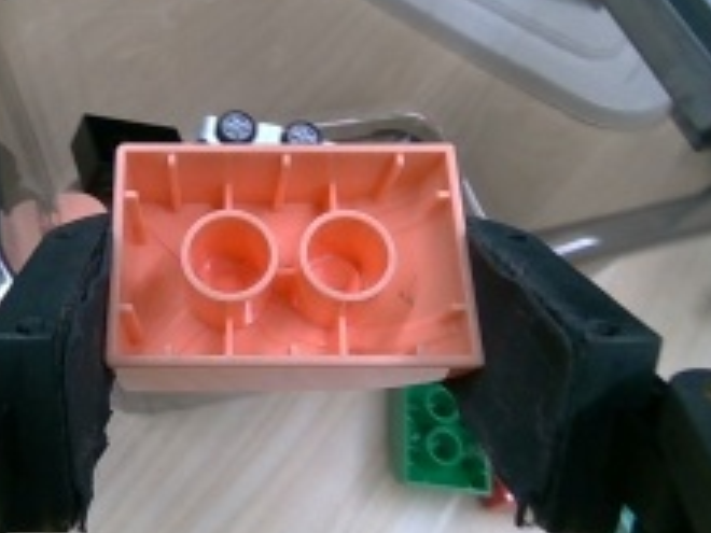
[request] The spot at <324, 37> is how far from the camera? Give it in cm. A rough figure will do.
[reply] 33 cm
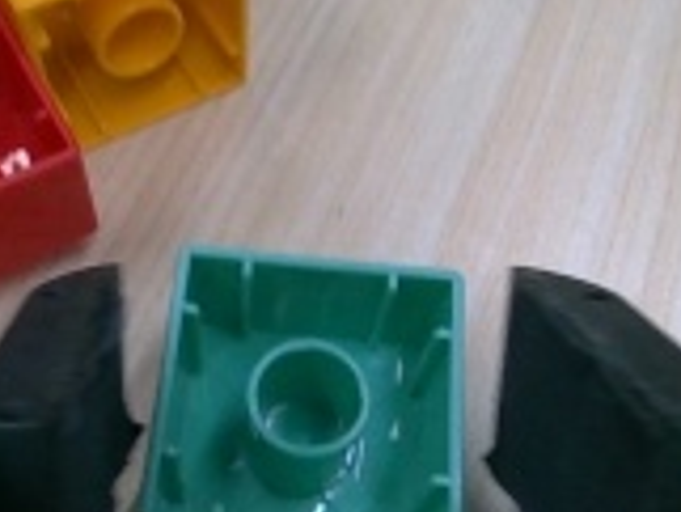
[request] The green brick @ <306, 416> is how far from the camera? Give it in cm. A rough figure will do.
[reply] 11 cm
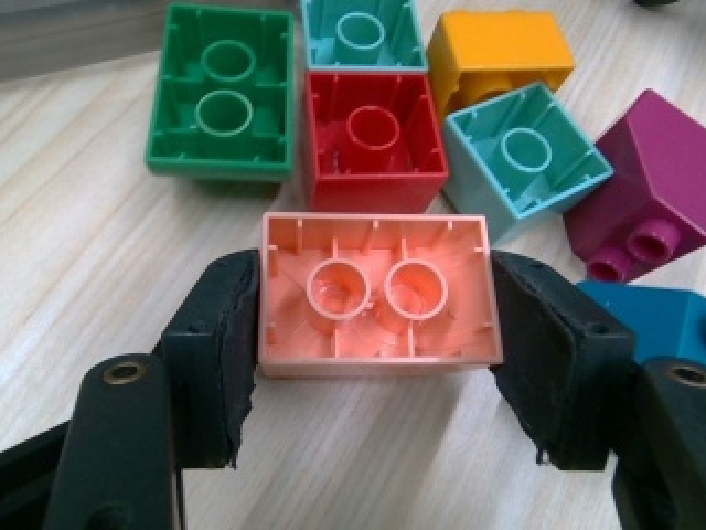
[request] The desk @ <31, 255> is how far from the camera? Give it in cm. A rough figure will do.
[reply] 11 cm
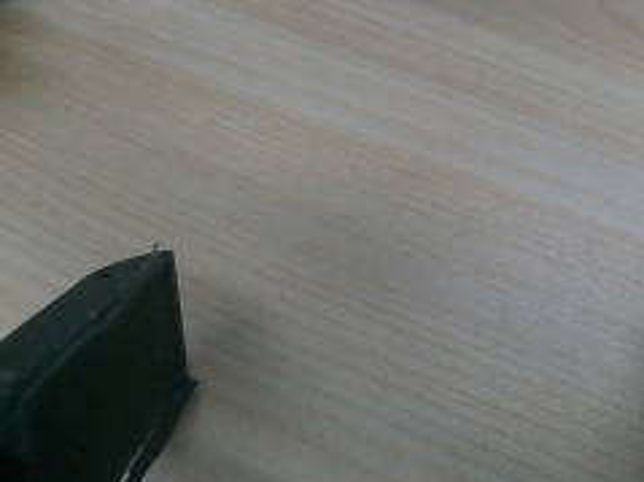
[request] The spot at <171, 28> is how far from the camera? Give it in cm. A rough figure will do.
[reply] 14 cm
